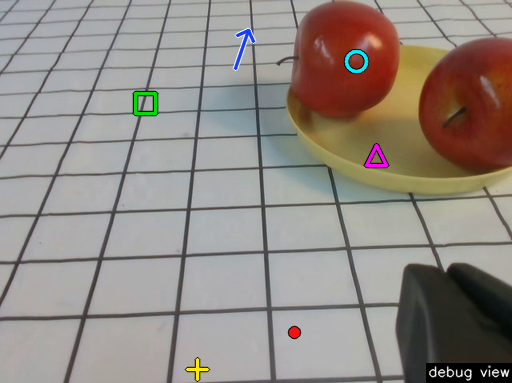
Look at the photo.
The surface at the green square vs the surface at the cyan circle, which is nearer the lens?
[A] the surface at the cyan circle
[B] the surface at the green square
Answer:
[A]
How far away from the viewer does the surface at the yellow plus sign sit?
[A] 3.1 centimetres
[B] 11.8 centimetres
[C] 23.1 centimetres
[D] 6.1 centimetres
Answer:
[C]
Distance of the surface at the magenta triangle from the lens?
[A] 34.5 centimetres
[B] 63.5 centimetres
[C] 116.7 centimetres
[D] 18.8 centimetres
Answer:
[A]
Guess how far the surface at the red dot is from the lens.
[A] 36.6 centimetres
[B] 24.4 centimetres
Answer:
[B]
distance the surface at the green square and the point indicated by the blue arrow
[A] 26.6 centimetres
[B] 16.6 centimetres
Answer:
[B]
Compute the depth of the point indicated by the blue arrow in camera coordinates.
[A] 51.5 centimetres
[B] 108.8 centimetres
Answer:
[A]
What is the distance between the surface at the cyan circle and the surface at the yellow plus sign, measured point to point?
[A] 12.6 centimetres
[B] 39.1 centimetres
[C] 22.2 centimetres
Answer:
[C]
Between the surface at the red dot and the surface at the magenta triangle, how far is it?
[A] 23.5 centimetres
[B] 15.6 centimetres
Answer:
[B]
